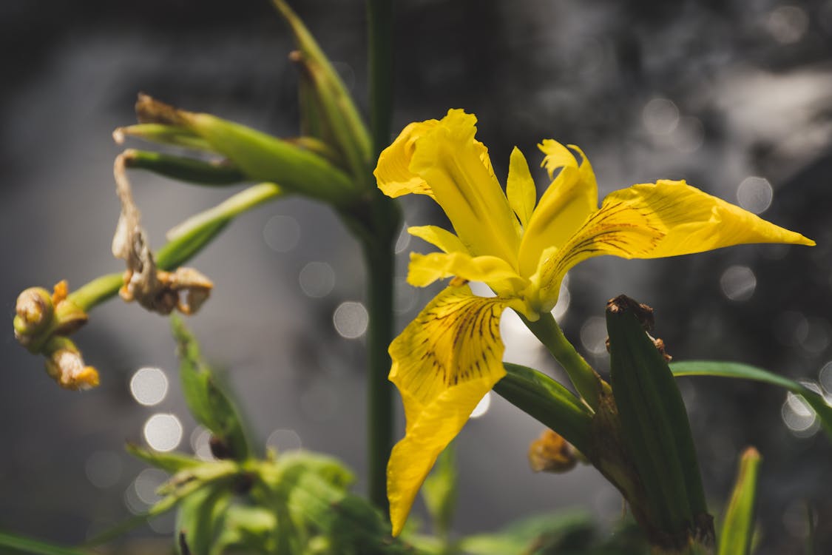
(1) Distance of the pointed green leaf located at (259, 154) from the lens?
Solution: 13.6 inches
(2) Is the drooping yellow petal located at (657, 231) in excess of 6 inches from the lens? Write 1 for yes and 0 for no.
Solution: 1
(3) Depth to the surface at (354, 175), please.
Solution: 14.5 inches
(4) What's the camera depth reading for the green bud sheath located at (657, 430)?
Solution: 10.0 inches
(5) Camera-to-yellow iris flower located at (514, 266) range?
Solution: 11.3 inches
